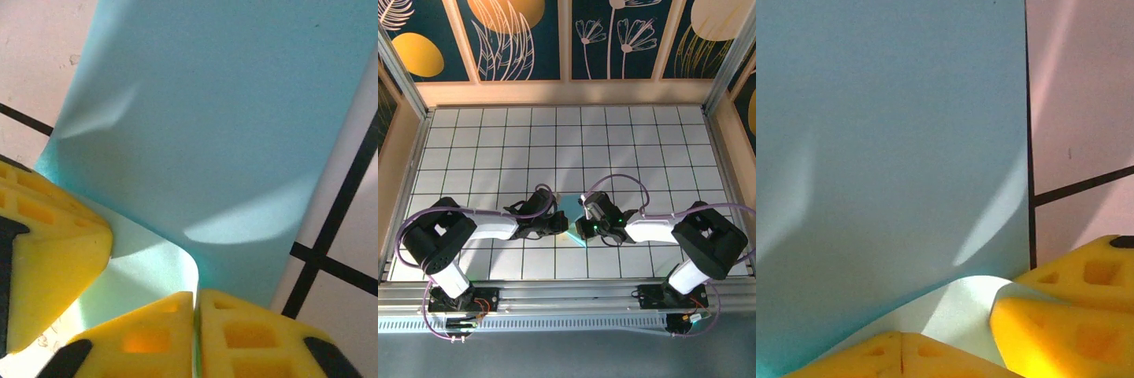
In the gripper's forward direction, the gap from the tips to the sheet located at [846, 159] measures 1.0 centimetres.
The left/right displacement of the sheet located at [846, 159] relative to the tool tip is 1.1 centimetres left.
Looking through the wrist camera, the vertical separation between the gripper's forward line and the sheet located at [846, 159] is 4.7 centimetres up.
